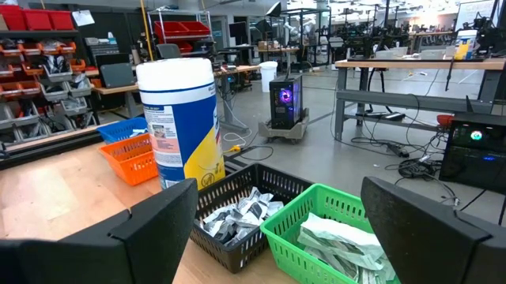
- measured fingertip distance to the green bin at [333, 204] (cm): 23.1
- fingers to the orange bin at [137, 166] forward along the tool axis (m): 0.306
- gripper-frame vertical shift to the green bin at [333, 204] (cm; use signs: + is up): -12.7
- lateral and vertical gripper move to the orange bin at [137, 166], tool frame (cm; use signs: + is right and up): (-21.5, -14.0)
